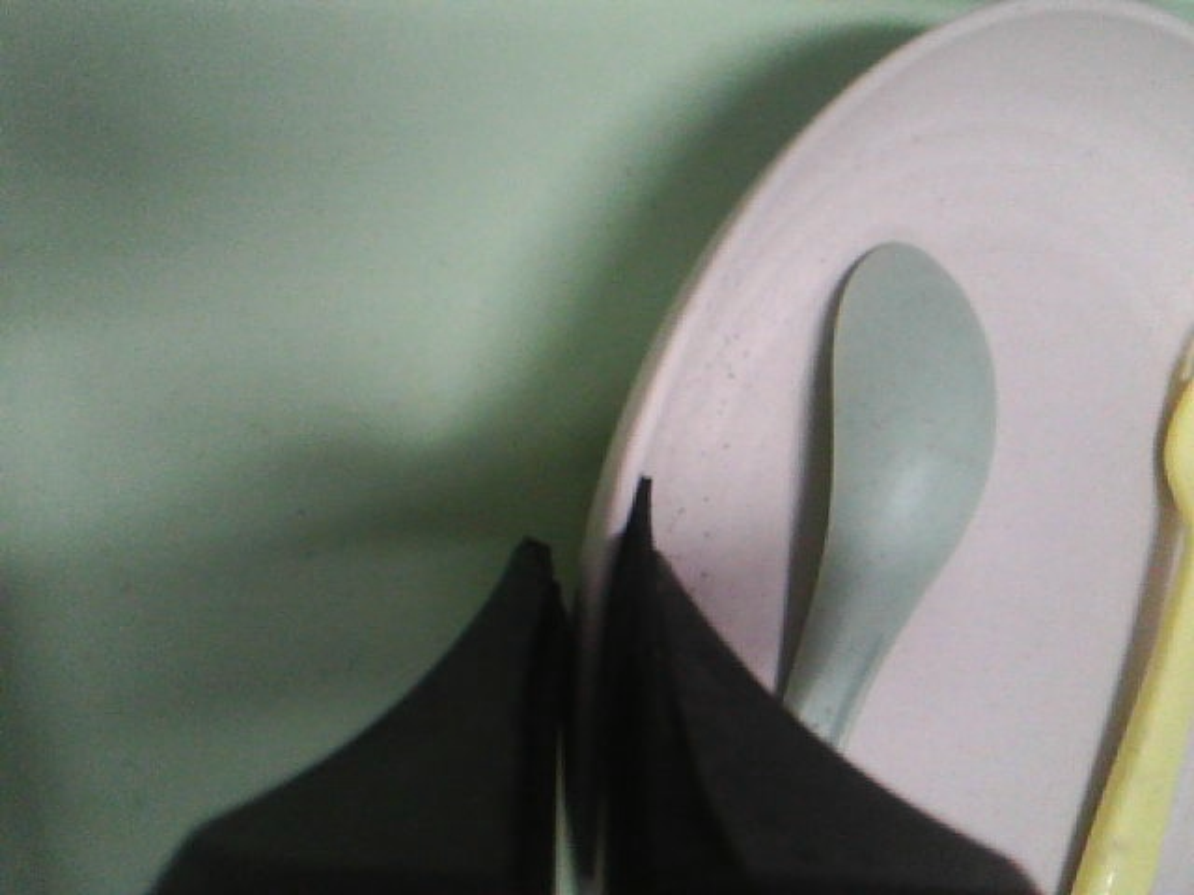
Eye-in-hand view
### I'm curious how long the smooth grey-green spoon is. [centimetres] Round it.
about 8 cm

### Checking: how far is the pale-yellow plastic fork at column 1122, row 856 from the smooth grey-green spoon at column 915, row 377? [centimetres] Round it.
about 12 cm

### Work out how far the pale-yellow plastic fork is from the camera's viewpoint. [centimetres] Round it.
about 20 cm

